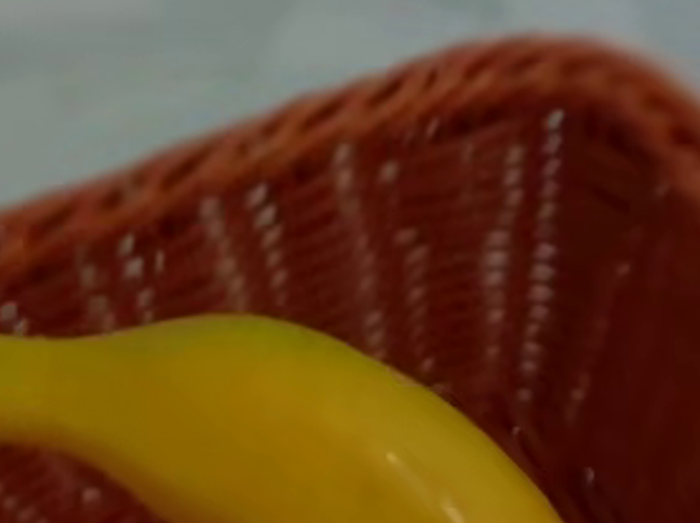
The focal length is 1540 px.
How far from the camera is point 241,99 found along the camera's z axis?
1.307 ft

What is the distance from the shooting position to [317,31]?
40.8cm

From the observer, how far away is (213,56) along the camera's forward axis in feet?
1.330

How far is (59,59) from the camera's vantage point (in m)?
0.407

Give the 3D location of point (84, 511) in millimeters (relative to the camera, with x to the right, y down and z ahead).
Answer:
(-56, 53, 321)

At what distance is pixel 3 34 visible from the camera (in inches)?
16.21

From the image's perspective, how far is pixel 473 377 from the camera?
338 mm

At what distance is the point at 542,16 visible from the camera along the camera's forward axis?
1.344 feet

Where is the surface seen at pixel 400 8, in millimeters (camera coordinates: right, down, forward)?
(13, -66, 411)

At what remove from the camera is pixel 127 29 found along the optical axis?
41.1 centimetres

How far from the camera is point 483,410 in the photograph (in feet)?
1.127
